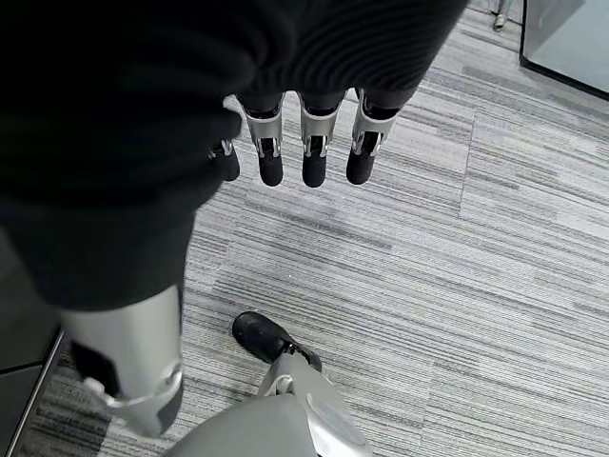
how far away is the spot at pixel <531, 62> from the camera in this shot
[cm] 77.7 centimetres
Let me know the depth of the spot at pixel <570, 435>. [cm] 57.1 centimetres
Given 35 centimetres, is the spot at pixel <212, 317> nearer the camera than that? No
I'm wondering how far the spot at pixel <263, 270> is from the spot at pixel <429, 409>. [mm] 407 millimetres
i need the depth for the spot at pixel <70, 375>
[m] 0.524 metres
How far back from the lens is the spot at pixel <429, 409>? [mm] 562 millimetres
